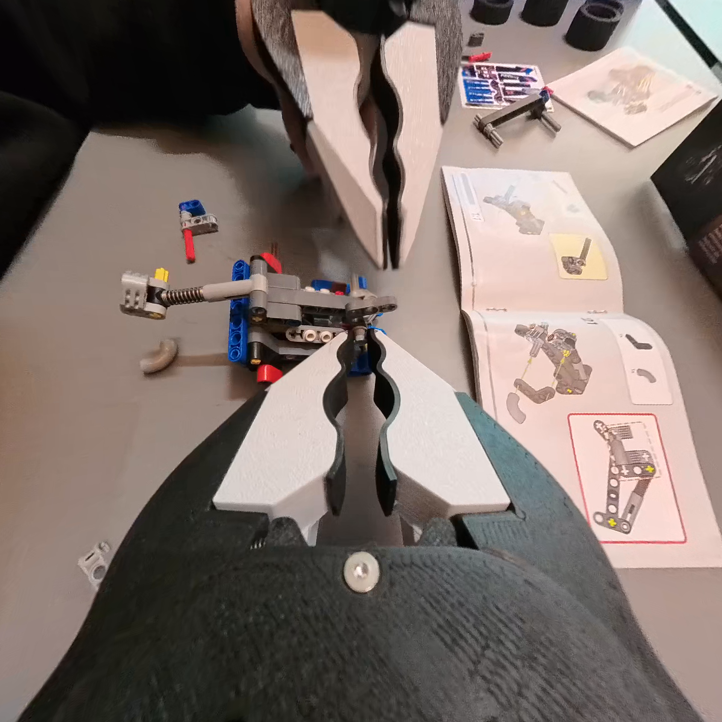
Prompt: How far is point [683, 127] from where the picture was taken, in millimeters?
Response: 274 mm

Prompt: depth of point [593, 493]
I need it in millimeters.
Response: 146 mm

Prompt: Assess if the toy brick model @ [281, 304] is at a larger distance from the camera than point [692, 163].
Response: No

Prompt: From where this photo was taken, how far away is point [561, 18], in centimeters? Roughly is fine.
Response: 35 cm

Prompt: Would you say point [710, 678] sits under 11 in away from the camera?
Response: Yes

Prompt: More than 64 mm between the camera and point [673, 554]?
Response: Yes

